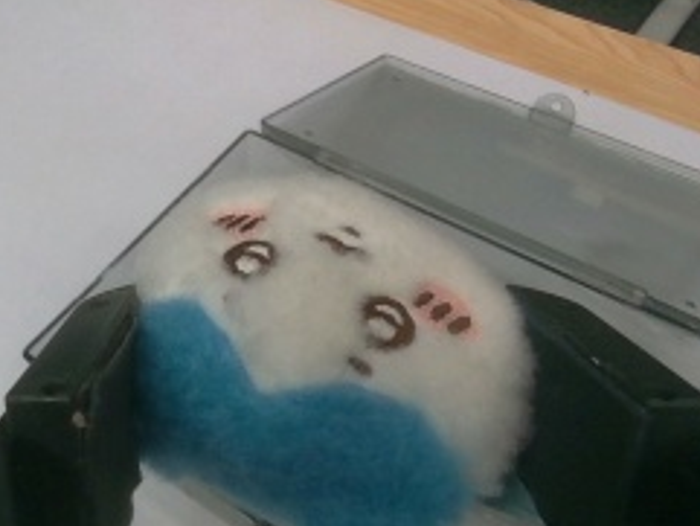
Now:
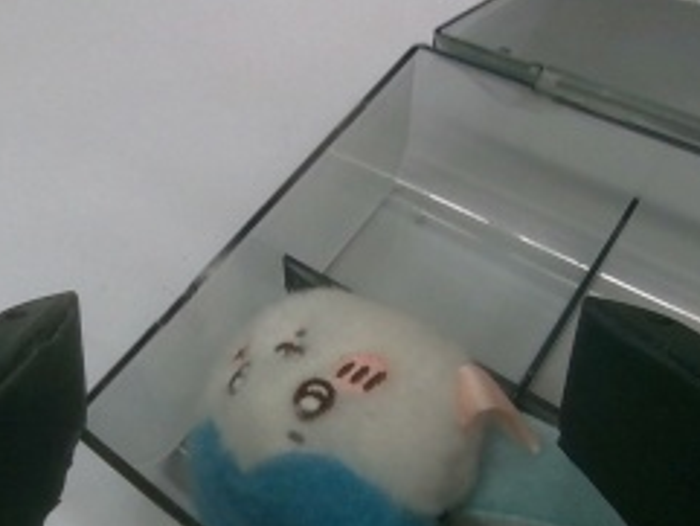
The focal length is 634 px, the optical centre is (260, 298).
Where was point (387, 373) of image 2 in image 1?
moved
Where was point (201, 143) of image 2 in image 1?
[114, 188]
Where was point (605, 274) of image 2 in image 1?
hidden
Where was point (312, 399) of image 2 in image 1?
moved
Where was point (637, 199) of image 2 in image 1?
hidden
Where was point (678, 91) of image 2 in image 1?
[433, 160]
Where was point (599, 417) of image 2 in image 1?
on the gripper
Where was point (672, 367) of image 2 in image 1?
on the gripper
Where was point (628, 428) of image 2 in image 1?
on the gripper
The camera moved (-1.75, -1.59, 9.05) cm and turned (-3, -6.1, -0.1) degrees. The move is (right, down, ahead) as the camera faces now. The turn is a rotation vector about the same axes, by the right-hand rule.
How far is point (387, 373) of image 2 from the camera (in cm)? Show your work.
Match in image 1: it moved, so can't triangulate
Depth ≈ 11.0 cm
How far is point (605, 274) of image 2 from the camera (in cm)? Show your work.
Match in image 1: hidden, so can't triangulate
Depth ≈ 16.3 cm
